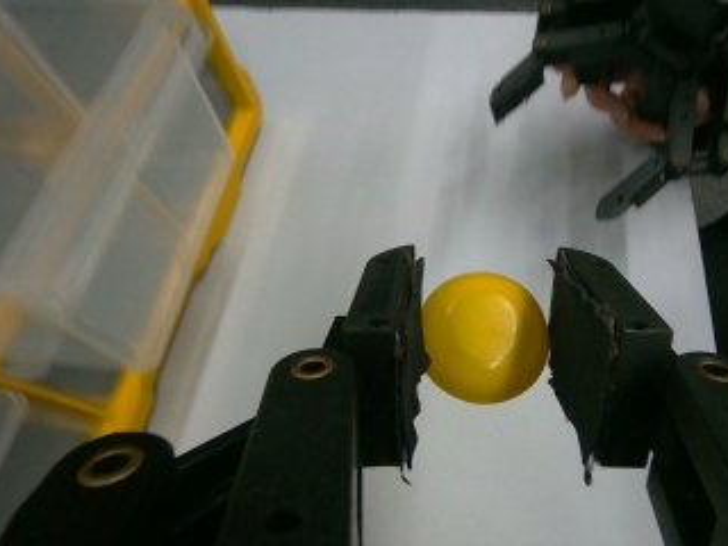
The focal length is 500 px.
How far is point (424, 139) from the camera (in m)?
0.399
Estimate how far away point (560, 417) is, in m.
0.294
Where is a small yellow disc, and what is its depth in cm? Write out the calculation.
Location: (483, 324)
Edge pixels: (485, 274), (485, 403)
Apparent size = 403 - 274 = 129 px
True size: about 2.4 cm
Depth = focal length * true size / apparent size = 500 * 2.4 / 129 = 9.3 cm
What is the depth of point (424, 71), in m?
0.435
